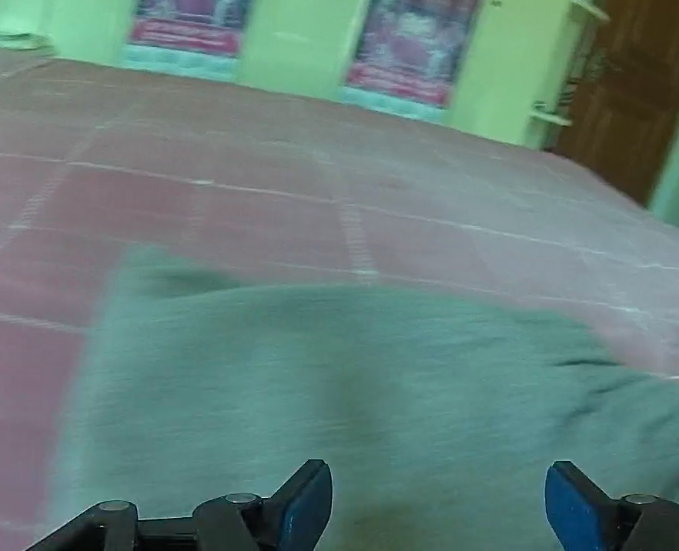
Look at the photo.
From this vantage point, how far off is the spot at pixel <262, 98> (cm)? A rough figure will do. 117 cm
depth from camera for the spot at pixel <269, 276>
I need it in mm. 445 mm
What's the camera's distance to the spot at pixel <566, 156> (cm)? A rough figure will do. 257 cm
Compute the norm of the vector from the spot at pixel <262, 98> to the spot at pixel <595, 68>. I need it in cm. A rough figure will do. 189 cm
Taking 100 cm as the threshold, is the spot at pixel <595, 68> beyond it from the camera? Yes
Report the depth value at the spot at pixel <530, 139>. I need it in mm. 2469 mm
